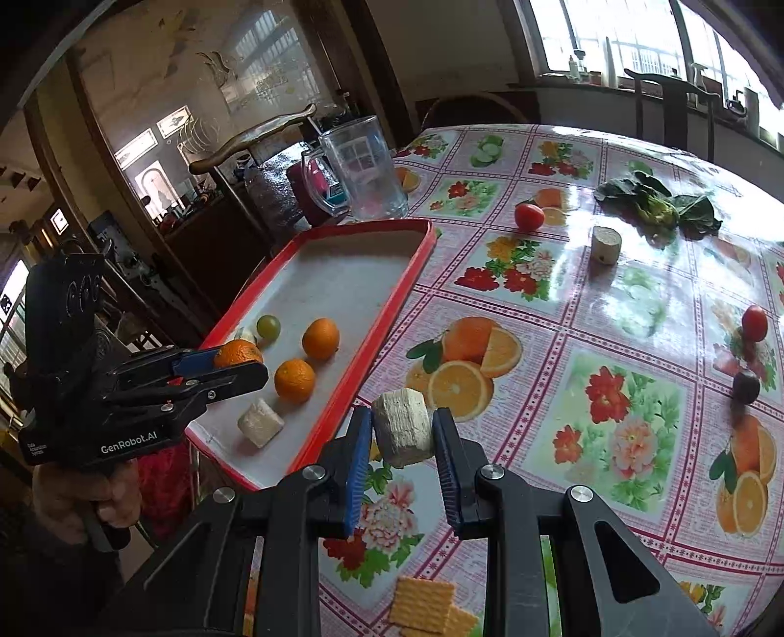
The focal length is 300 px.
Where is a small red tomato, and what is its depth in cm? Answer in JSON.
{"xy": [529, 215], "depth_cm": 28.4}
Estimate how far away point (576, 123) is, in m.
1.024
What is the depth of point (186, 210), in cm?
96.7
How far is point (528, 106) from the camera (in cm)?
113.8
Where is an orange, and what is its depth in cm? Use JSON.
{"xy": [295, 377], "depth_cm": 22.1}
